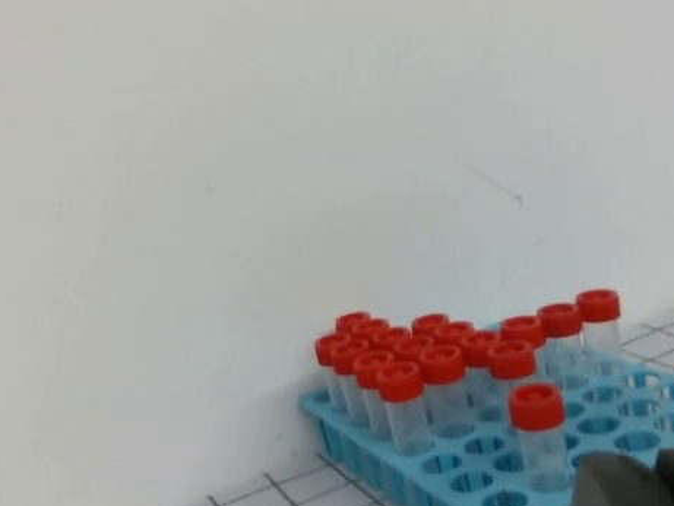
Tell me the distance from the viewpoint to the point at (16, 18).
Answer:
about 0.580m
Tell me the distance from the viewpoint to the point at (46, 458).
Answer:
about 0.621m
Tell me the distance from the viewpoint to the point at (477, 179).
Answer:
about 0.777m
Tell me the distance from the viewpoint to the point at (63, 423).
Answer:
about 0.624m
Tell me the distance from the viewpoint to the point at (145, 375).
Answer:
about 0.651m
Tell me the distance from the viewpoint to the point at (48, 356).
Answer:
about 0.615m
